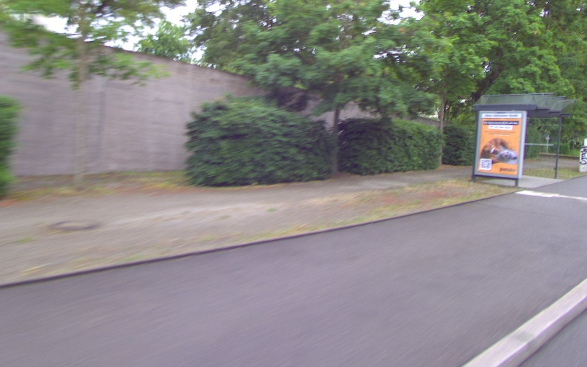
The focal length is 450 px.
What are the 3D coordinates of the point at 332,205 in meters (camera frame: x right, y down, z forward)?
(0.76, 0.40, 9.08)

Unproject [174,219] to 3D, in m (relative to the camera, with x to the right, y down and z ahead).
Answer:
(-1.83, 0.54, 6.87)

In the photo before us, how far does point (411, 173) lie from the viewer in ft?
52.1

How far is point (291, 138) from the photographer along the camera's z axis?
1167 cm

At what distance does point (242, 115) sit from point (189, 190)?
2.15m

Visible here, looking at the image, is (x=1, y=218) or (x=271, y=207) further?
(x=271, y=207)

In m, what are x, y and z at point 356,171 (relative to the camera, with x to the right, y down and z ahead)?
(2.05, -0.39, 14.90)

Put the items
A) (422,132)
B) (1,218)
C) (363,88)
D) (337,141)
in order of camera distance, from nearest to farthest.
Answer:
(1,218)
(363,88)
(337,141)
(422,132)

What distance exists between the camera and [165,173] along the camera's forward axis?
1253 centimetres

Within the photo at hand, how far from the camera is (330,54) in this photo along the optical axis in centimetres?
1117

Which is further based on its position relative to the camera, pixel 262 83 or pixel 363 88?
pixel 262 83

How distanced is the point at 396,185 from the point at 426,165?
19.7 ft

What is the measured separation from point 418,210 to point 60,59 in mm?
8012

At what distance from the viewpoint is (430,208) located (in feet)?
30.7

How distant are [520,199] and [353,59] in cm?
512

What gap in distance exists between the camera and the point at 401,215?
27.9ft

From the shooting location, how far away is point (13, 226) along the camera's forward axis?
573 cm

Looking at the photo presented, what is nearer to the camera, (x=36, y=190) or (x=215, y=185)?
(x=36, y=190)

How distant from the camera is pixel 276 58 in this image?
1168 centimetres

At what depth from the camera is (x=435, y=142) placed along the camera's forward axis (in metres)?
18.2

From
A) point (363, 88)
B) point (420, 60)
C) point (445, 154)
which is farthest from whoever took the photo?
point (445, 154)

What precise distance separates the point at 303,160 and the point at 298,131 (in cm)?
77

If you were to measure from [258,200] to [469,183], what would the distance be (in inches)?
310
